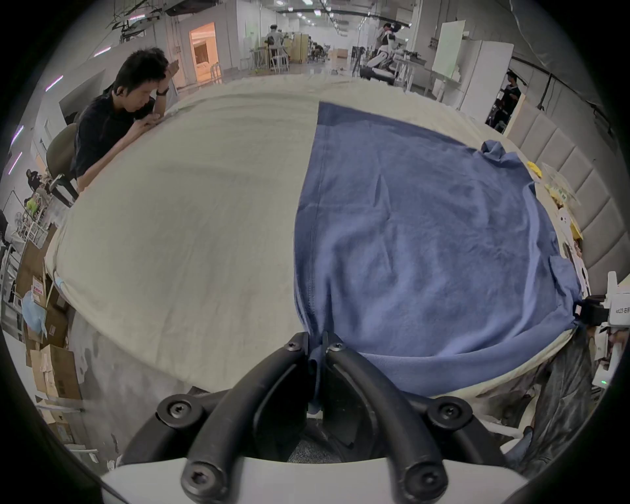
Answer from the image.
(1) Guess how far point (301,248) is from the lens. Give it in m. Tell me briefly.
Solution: The camera sees point (301,248) at a depth of 0.159m.
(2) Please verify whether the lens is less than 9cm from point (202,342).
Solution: No
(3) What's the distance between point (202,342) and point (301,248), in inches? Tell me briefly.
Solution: Taking depth into account, point (202,342) and point (301,248) are 4.5in apart.
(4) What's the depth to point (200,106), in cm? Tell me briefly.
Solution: From where the picture was taken, point (200,106) is about 40.3cm away.
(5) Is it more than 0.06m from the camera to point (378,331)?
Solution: Yes
